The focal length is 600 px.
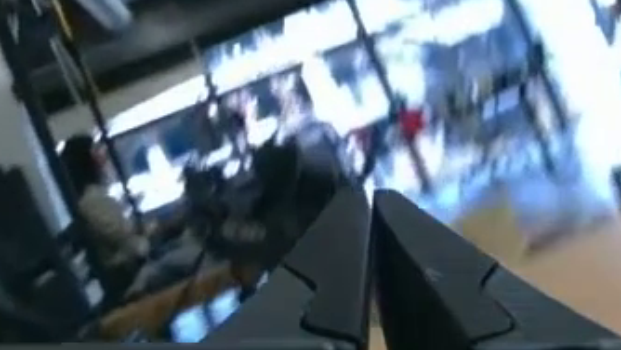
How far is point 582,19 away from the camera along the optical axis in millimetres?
4134

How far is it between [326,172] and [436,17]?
12.818 feet

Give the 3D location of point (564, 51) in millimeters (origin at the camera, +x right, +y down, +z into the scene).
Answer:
(1799, -875, 4161)

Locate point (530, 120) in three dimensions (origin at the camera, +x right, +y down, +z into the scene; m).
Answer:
(1.567, -0.392, 4.238)

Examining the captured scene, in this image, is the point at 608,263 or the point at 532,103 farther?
the point at 532,103

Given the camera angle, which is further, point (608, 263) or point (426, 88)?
point (426, 88)

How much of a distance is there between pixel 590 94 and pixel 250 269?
162.38 inches

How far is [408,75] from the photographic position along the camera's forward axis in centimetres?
430.0

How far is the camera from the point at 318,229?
0.087 m

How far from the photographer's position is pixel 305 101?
14.169 ft

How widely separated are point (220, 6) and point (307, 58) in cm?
72.3

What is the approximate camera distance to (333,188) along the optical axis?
651 millimetres

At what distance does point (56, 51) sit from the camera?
152.48 inches

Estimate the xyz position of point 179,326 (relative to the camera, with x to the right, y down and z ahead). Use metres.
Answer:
(-0.374, 0.429, 1.794)

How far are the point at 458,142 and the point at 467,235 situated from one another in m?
3.776

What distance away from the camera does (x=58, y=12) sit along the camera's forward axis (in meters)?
3.861

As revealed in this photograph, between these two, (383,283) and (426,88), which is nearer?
(383,283)

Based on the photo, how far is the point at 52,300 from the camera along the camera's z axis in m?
2.165

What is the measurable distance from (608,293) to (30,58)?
4069 millimetres

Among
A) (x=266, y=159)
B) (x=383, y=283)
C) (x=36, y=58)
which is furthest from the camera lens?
(x=36, y=58)

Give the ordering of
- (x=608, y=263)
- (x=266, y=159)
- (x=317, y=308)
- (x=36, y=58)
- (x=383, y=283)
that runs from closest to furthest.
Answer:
1. (x=317, y=308)
2. (x=383, y=283)
3. (x=608, y=263)
4. (x=266, y=159)
5. (x=36, y=58)

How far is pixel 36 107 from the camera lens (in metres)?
3.752

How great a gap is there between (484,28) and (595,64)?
812 millimetres
